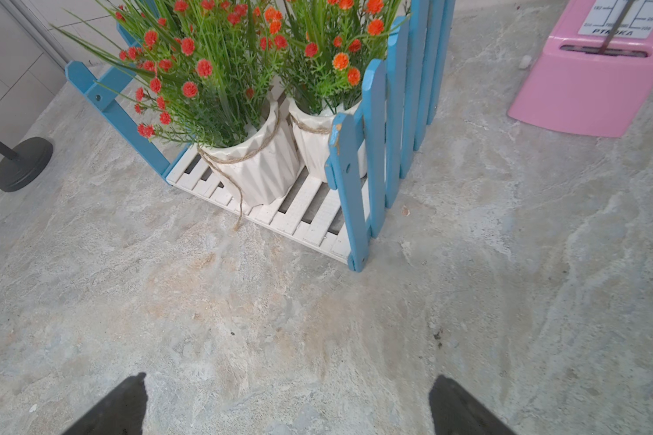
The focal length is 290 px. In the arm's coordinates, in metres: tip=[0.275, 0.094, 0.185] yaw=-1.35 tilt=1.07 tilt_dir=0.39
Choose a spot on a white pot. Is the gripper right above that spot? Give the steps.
White pot: pixel (313, 143)
Going straight down, the gripper lands at: (352, 410)
Gap right in the picture ≈ -0.006 m
Gap up in the picture ≈ 0.196 m
Picture right, in the arm's axes = (cos(yaw), sin(yaw)) = (cos(-1.35), sin(-1.35)) = (0.219, -0.976)
Picture up, in the arm's axes = (-sin(yaw), cos(yaw)) = (0.976, 0.219)
Move = gap right * picture right + gap up * picture up = -0.006 * (0.219, -0.976) + 0.196 * (0.976, 0.219) = (0.190, 0.049) m
New position = tip + move = (0.275, 0.094) + (0.190, 0.049) = (0.465, 0.143) m
Distance to move = sqrt(0.190^2 + 0.049^2) = 0.196 m
Lined up (within 0.02 m)? 0.196 >= 0.02, so no
